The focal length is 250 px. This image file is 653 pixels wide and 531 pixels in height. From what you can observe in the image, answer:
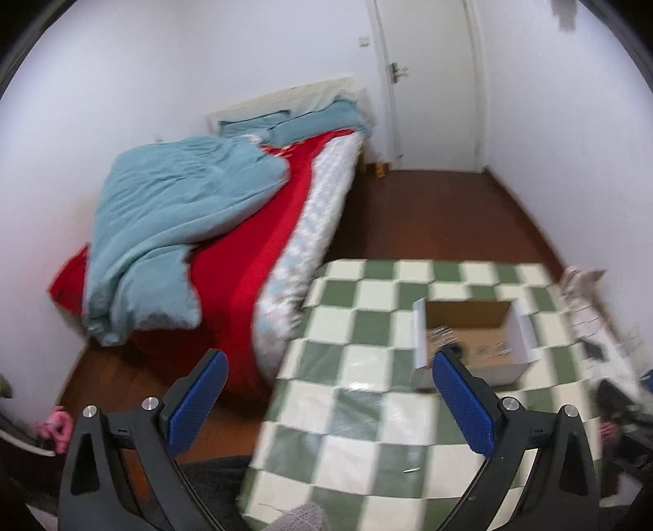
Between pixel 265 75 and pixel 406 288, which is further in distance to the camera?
pixel 265 75

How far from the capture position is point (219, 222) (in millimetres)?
629

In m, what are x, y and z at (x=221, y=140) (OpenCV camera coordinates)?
(-0.603, -0.766, 1.164)

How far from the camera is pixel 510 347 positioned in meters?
0.32

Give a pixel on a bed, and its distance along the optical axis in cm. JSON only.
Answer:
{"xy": [229, 229], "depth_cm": 66.1}

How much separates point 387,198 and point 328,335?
1.53 meters

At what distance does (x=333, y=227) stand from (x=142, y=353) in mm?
1142

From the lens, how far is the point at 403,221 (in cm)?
147.0

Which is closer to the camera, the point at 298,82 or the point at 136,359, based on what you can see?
the point at 136,359

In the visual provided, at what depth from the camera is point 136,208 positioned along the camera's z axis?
1.834ft

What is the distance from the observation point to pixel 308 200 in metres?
0.81

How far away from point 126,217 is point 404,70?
217.6 cm

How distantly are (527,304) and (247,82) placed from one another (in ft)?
8.50

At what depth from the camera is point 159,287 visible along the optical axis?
43.4 cm

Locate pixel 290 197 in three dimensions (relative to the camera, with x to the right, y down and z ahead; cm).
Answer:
(-12.7, -26.6, 79.8)

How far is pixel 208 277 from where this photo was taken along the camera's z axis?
52.1 centimetres

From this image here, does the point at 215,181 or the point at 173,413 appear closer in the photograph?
the point at 173,413

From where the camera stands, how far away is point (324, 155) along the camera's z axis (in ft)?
3.86
